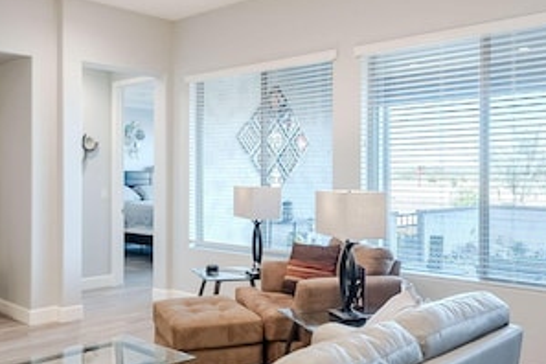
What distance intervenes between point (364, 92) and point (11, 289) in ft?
11.8

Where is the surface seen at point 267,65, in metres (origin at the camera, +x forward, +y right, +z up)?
(5.29, -0.06, 1.03)

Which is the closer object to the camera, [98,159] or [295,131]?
[295,131]

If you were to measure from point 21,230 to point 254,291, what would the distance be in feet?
7.69

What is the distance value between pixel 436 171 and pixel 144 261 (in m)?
5.66

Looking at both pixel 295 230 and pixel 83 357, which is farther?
pixel 295 230

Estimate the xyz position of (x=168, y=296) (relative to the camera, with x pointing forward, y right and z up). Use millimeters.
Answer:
(6067, -1085, -1178)

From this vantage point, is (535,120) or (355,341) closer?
(355,341)

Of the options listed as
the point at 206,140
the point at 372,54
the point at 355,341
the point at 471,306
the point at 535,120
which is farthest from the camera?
the point at 206,140

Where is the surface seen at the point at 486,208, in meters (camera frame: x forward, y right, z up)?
(4.13, 1.40, -0.18)

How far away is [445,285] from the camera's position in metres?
4.25

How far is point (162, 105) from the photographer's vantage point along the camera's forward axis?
614 centimetres

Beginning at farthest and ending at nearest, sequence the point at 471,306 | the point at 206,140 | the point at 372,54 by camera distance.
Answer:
the point at 206,140 > the point at 372,54 > the point at 471,306

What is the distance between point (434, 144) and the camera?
14.3 ft

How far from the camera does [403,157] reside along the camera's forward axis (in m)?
4.54

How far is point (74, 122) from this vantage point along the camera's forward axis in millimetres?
5238

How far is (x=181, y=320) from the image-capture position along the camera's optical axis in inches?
140

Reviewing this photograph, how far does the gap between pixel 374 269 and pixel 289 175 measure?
57.4 inches

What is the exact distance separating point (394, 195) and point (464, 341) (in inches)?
102

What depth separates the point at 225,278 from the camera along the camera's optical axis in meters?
4.63

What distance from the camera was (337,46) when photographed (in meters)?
4.83

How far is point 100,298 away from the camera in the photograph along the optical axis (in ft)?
20.3

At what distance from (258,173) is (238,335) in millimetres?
2161
